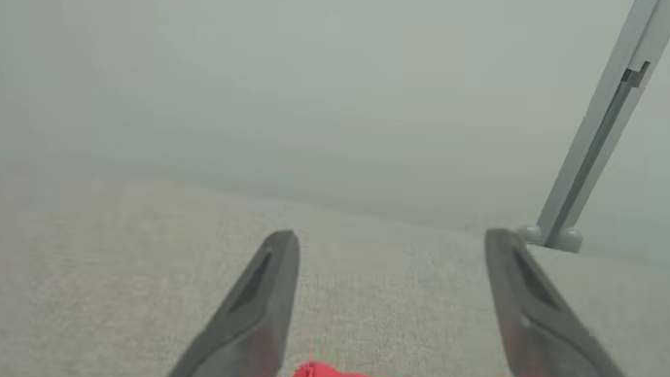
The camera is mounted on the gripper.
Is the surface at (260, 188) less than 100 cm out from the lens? yes
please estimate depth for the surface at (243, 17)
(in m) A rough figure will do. 0.59 m from the camera.
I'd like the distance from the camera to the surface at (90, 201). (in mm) Somewhere near 352 mm.
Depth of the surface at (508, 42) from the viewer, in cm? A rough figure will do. Around 57 cm.
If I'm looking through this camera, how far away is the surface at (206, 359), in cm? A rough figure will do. Its depth is about 7 cm.
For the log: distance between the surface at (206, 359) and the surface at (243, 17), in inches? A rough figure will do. Roughly 22 in.
